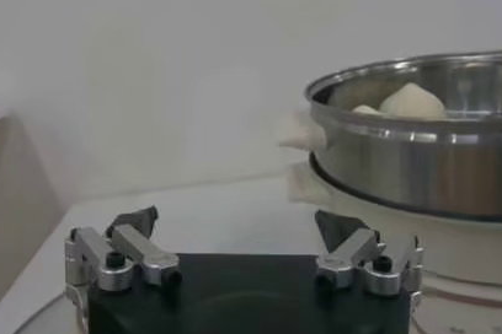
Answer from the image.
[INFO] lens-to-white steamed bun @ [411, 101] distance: 45 cm
